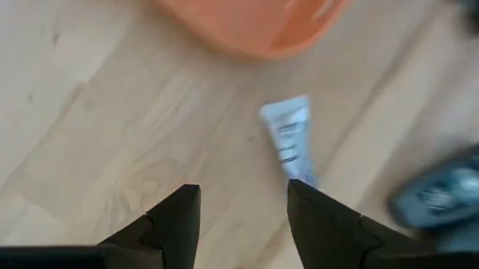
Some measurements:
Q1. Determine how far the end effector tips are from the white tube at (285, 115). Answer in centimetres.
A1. Around 13.1 cm to the white tube at (285, 115).

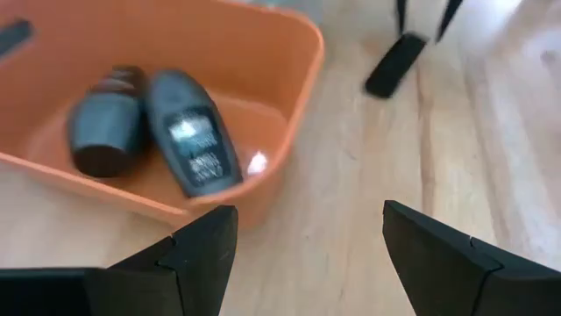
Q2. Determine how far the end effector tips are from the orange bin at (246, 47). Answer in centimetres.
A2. Around 14.1 cm to the orange bin at (246, 47).

